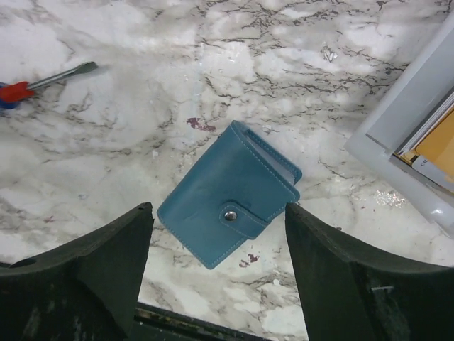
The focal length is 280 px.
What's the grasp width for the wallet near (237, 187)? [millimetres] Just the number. 74
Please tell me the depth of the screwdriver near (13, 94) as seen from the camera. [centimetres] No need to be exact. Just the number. 24
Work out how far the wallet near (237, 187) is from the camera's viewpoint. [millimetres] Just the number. 213
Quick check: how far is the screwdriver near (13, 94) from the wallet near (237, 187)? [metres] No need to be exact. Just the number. 0.21
